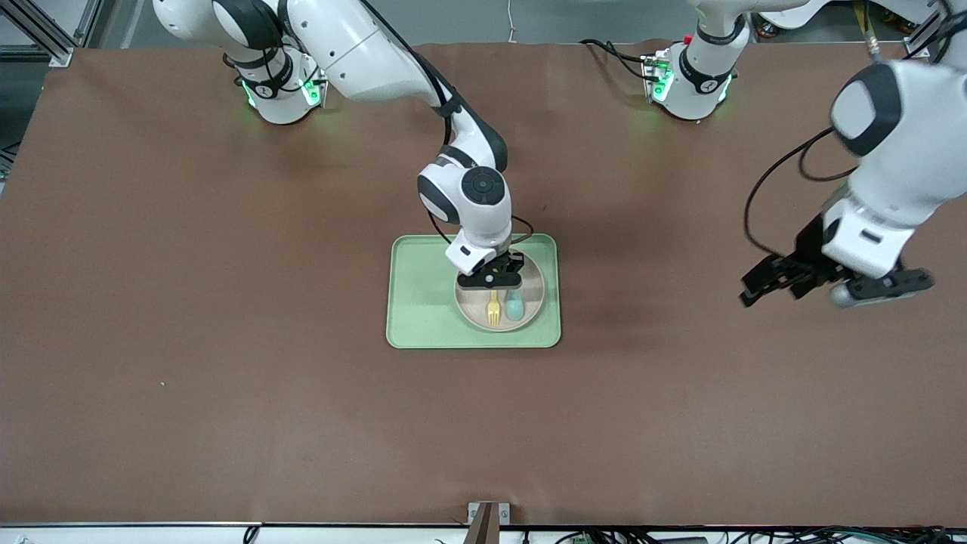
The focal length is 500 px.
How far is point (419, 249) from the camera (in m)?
1.16
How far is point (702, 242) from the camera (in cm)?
116.3
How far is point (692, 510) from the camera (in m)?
0.96
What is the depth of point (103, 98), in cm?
133.7
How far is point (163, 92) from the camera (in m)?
1.35
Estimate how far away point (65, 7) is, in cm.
242.7
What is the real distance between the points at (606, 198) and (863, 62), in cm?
83.6
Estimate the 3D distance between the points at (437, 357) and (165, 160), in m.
0.88
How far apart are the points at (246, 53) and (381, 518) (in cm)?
101.5
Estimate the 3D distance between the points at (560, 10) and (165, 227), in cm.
212.4
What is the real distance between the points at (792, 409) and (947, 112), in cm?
73.9
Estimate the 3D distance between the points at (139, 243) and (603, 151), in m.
1.15
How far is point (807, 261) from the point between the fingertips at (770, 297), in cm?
12.4
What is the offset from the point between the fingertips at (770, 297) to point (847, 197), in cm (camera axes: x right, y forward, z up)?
-1.6, -18.0, 12.2
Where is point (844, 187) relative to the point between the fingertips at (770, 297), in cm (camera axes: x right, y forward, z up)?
-1.3, -17.2, 13.5
